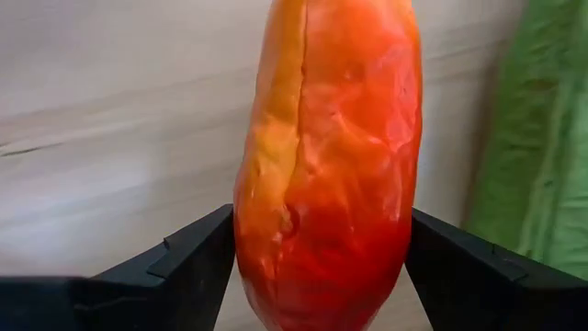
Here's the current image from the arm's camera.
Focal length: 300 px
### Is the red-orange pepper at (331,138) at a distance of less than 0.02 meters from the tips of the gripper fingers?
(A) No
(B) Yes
A

